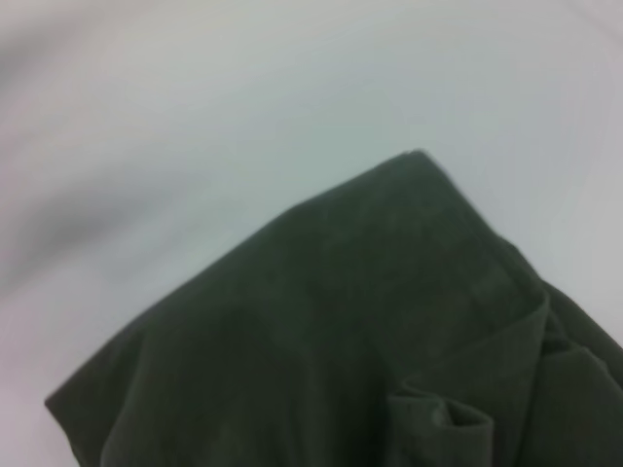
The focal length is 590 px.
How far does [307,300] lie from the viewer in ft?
0.881

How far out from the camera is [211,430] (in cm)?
23.7

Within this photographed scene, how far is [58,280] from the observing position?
34.0cm

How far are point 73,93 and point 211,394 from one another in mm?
264

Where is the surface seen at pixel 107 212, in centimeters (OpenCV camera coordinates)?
(-12.7, -1.4, 35.9)

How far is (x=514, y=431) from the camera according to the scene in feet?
0.834

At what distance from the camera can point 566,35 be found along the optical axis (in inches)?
15.90

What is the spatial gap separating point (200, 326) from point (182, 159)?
15.1cm

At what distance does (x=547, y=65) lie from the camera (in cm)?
39.1

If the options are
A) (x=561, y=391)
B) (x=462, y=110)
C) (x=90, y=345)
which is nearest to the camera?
(x=561, y=391)

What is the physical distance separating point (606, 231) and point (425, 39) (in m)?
0.178

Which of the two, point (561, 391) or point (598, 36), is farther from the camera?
point (598, 36)

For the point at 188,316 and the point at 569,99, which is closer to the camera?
the point at 188,316

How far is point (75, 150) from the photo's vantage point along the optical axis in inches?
15.15

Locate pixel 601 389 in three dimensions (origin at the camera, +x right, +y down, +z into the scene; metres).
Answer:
(0.121, 0.066, 0.254)

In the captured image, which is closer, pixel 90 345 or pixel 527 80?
pixel 90 345

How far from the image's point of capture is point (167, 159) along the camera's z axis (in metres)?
0.376

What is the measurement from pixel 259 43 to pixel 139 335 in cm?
24.1

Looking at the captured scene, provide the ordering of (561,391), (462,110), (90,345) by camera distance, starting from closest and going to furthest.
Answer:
(561,391), (90,345), (462,110)

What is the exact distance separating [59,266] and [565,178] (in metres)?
0.298

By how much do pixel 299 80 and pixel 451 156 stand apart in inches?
4.58

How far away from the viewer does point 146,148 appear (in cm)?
38.2

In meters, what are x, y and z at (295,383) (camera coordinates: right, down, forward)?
(-0.009, 0.062, 0.245)
